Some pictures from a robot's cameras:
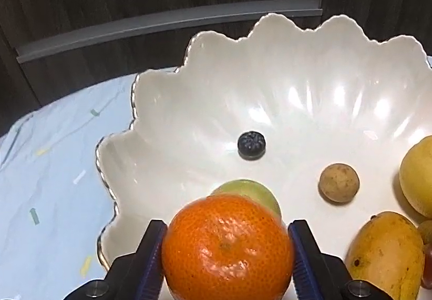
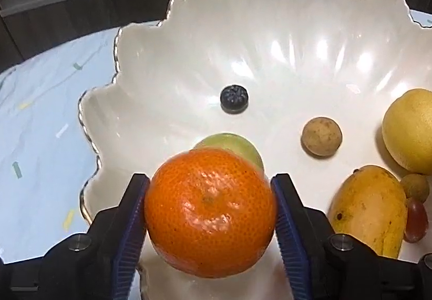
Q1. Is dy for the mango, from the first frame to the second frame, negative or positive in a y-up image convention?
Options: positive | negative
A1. positive

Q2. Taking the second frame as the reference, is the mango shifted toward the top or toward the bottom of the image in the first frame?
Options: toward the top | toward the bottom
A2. toward the bottom

